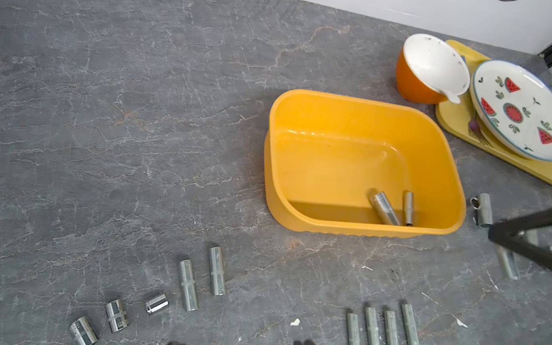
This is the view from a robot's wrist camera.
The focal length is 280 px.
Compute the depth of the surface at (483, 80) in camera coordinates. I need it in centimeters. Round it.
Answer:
60
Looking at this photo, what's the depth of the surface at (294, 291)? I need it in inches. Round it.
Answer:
13
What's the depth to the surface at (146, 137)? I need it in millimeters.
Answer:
336
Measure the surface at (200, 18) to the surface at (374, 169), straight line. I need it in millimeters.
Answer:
347
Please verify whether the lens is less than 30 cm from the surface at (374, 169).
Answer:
No
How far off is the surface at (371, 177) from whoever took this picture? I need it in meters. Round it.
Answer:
0.42
